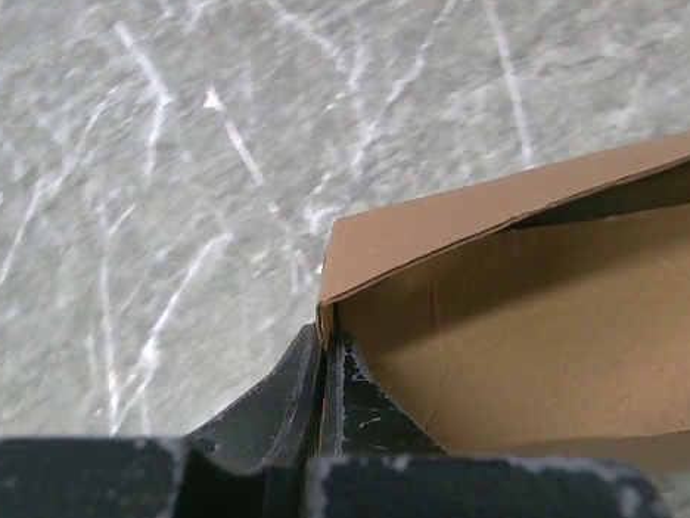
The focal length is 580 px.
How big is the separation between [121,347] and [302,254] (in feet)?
0.430

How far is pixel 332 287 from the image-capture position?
13.3cm

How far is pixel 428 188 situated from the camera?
1.229 feet

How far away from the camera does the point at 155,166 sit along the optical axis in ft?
1.372

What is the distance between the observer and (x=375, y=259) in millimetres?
138

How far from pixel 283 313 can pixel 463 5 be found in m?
0.260

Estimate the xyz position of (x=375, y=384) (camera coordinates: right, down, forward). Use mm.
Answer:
(5, 22, 103)

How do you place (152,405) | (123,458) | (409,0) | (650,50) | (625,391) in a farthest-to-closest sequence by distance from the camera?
1. (409,0)
2. (650,50)
3. (152,405)
4. (625,391)
5. (123,458)

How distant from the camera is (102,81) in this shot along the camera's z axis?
0.456 m

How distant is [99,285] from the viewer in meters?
0.391

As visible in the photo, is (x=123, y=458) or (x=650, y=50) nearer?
(x=123, y=458)

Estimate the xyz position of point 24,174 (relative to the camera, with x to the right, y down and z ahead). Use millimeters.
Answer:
(-241, -63, 436)

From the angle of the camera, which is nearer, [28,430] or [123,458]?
[123,458]

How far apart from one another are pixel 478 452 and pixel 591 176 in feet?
0.246

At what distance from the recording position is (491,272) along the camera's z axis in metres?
0.158

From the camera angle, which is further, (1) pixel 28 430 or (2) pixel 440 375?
(1) pixel 28 430

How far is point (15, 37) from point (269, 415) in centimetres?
52.7

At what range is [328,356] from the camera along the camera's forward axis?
0.402ft

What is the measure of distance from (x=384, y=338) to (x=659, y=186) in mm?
89

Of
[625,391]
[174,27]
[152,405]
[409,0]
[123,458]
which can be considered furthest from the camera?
[174,27]

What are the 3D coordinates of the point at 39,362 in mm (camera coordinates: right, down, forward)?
(-201, 68, 378)

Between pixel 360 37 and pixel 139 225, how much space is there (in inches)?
8.24

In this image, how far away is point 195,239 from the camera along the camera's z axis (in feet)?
1.280
